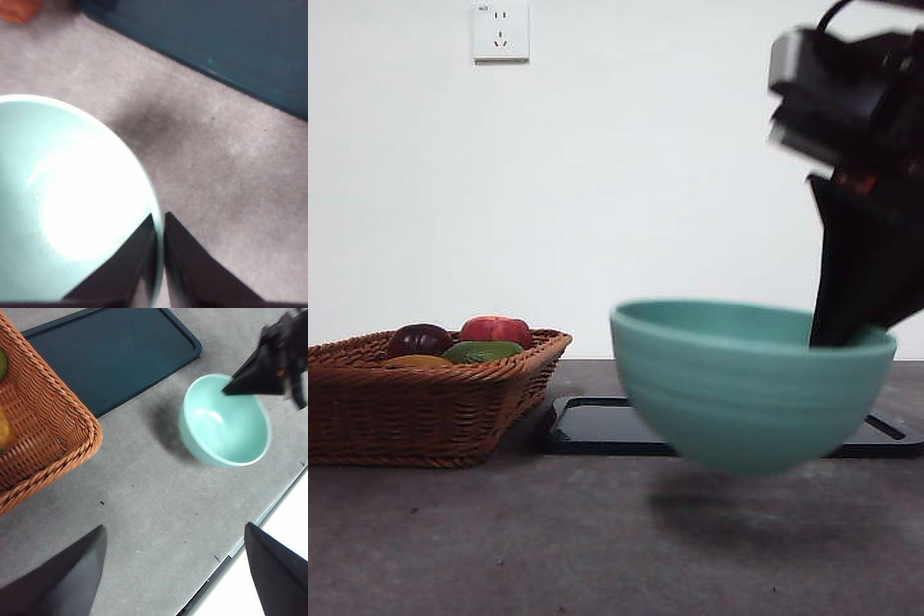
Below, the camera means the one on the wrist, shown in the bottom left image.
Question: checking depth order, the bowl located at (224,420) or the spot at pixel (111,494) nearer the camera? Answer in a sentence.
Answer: The nearer to the camera, of the bowl located at (224,420) and the spot at pixel (111,494), is the spot at pixel (111,494).

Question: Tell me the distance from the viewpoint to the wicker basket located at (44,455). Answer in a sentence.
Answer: The z-distance from the camera to the wicker basket located at (44,455) is 36.0 cm.

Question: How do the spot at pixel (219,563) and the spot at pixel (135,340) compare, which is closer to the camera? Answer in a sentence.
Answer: Measured from the camera, the closer of the spot at pixel (219,563) and the spot at pixel (135,340) is the spot at pixel (219,563).

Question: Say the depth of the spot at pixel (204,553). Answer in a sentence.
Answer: The z-distance from the camera to the spot at pixel (204,553) is 36.3 cm.

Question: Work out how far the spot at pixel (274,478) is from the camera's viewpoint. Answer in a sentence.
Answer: From the look of it, the spot at pixel (274,478) is 43.2 cm from the camera.

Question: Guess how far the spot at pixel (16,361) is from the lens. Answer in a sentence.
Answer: From the lens, the spot at pixel (16,361) is about 35.9 cm away.

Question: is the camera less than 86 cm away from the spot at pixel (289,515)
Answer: Yes.

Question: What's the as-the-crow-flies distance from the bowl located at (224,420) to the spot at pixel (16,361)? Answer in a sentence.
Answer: A straight line from the bowl located at (224,420) to the spot at pixel (16,361) would be 27.9 cm long.

